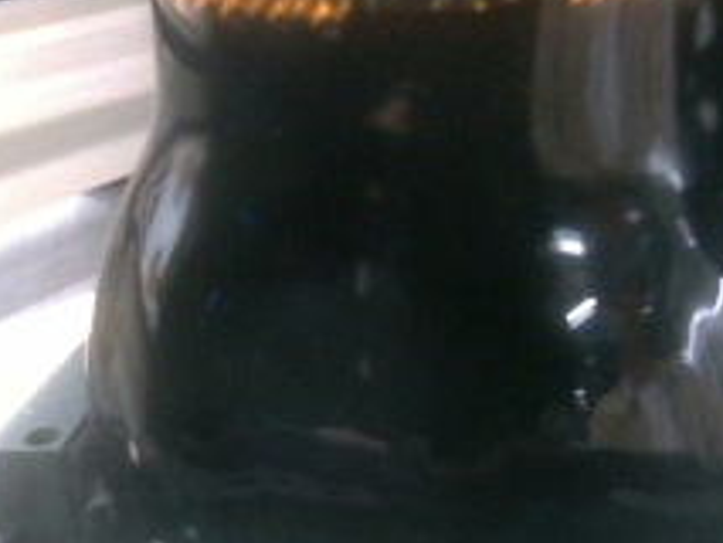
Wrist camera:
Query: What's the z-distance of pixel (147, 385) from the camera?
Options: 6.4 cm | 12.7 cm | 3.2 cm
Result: 6.4 cm
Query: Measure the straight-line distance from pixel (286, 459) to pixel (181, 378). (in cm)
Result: 1.1 cm
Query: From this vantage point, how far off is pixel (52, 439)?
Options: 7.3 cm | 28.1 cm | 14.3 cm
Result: 7.3 cm
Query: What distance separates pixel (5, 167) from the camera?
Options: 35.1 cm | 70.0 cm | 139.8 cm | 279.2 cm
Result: 139.8 cm
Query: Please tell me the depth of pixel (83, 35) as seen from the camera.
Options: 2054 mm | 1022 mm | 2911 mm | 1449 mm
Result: 1449 mm
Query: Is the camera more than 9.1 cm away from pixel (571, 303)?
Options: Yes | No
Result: No
